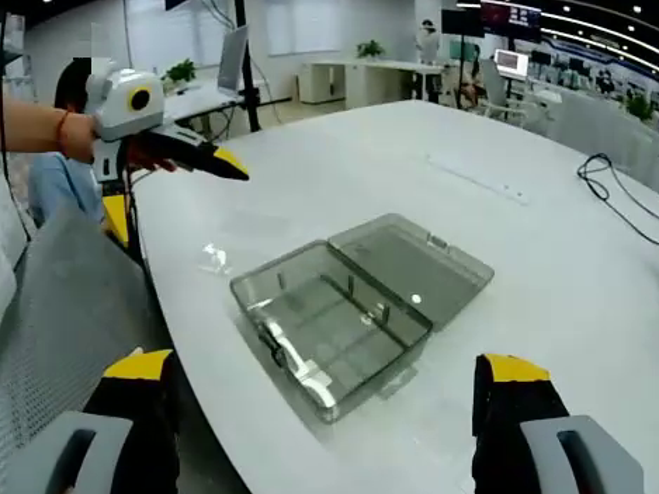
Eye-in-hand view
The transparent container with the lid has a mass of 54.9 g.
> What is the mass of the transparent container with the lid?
54.9 g
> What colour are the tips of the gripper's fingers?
Yellow and black
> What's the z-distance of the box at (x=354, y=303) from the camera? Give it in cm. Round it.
31
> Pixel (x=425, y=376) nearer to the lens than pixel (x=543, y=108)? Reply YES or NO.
YES
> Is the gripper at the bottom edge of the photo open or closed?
The gripper is open.
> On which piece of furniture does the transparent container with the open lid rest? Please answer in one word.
Table
